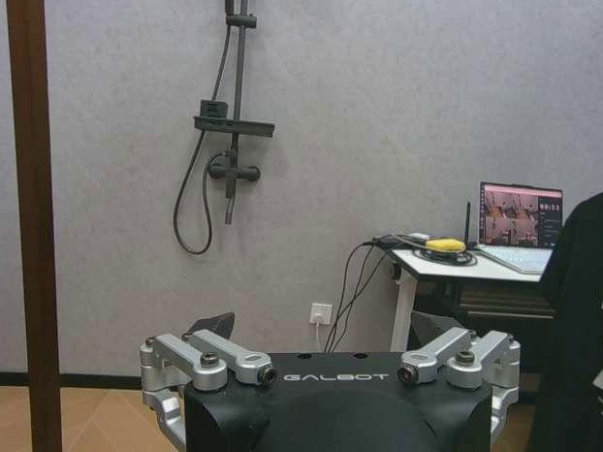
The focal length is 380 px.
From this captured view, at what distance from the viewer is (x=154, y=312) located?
1.54 meters

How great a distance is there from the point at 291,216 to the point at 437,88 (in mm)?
749

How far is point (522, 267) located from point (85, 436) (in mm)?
1565

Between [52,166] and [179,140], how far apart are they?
470 millimetres

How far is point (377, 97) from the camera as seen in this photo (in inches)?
57.46

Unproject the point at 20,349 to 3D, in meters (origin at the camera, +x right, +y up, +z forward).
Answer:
(-1.125, -0.496, 1.522)

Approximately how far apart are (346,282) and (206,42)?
105.7cm

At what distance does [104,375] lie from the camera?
1.57m

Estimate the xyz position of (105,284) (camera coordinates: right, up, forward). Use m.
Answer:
(-0.775, -0.232, 1.505)

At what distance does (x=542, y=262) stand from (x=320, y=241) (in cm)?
77.8

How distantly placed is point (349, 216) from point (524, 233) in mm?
644

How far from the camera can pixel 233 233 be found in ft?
4.95

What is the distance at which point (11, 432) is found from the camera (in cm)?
132.5

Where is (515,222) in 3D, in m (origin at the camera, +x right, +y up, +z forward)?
(0.776, 0.012, 1.375)

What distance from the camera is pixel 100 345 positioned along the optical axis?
1548 millimetres

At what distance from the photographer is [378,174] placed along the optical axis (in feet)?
4.96

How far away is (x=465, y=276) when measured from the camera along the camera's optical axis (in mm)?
1066

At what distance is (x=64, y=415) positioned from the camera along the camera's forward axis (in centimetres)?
141.4
